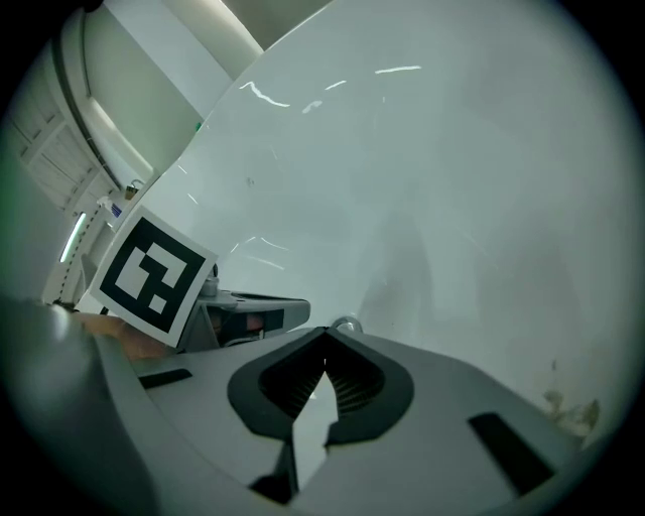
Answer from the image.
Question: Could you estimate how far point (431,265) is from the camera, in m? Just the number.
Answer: 0.179

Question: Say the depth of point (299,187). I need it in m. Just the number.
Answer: 0.297

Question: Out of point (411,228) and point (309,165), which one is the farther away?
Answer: point (309,165)

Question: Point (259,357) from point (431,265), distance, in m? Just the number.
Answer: 0.214

